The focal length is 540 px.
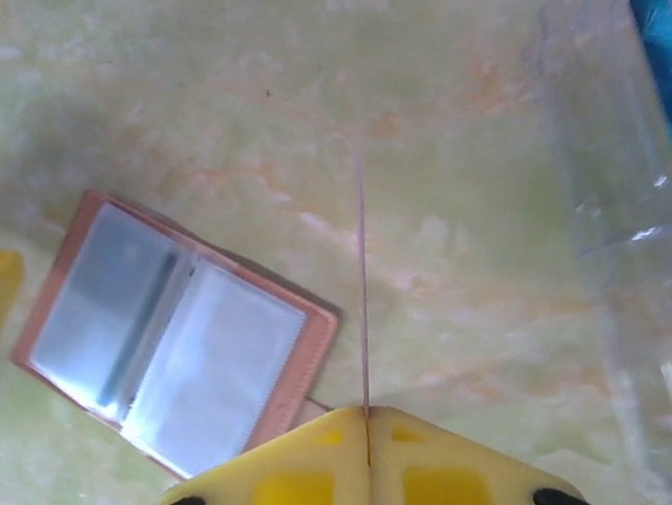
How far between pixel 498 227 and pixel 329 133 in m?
0.093

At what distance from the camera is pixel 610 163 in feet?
0.733

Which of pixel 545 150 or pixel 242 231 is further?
pixel 242 231

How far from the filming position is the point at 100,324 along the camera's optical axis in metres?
0.289

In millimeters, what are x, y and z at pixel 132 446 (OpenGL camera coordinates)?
(-104, -99, -280)

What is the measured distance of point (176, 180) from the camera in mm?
286

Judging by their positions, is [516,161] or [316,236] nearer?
[516,161]

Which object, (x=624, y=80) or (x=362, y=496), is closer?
(x=362, y=496)

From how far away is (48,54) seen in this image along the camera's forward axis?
1.050 feet

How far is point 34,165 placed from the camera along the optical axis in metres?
0.315

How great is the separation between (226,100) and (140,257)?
94mm

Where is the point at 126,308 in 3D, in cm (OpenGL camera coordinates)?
(-10.9, -2.9, -28.4)

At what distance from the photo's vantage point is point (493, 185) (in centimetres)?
23.8

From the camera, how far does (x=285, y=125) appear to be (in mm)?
270

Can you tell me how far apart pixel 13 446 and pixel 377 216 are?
0.237 metres

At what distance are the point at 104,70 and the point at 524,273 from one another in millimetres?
256

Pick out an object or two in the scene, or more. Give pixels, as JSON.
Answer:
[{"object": "clear tray", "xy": [601, 210]}]

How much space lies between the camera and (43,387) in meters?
0.299
